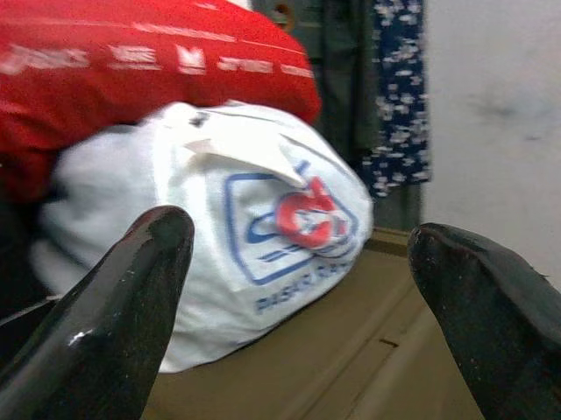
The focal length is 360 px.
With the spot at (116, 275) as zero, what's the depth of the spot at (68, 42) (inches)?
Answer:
~9.2 inches
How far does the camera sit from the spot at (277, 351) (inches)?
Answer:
~12.1 inches
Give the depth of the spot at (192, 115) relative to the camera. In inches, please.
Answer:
~14.8 inches
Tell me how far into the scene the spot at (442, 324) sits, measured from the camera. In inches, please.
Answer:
~3.4 inches
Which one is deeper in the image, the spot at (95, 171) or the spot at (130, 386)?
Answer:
The spot at (95, 171)
